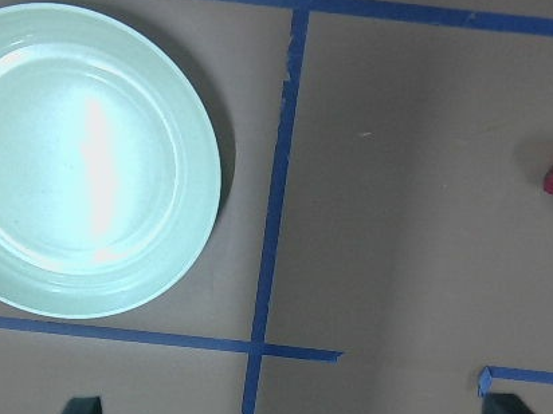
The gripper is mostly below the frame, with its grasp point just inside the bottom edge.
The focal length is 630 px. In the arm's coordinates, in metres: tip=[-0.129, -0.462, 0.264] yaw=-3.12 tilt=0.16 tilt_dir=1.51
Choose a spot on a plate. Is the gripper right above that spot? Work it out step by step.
Plate: pixel (61, 158)
Where the gripper would land: (276, 172)
Offset right in the image ≈ -0.137 m
Offset up in the image ≈ 0.013 m
Image right, in the arm's axes = (cos(yaw), sin(yaw)) = (cos(-3.12), sin(-3.12)) = (-1.000, -0.022)
Image up, in the arm's axes = (-sin(yaw), cos(yaw)) = (0.022, -1.000)
Move = offset right × image right + offset up × image up = -0.137 × (-1.000, -0.022) + 0.013 × (0.022, -1.000) = (0.137, -0.010) m
Goal = tip + move = (-0.129, -0.462) + (0.137, -0.010) = (0.008, -0.472) m
Length of the move = √(0.137² + (-0.010)²) = 0.137 m
Lined up (within 0.02 m)? 0.137 ≥ 0.02, so no
